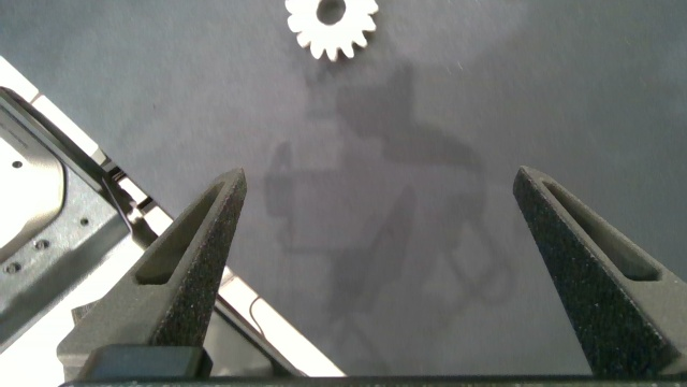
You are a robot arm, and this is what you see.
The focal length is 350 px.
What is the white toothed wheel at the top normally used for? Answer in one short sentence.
It meshes with other toothed parts to pass on rotation in a machine.

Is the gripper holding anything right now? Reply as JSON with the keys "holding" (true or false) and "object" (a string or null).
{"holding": false, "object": null}

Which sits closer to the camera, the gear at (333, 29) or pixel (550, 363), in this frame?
the gear at (333, 29)

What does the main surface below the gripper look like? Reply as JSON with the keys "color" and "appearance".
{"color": "dark grey", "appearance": "flat and smooth, with shadows cast across it"}

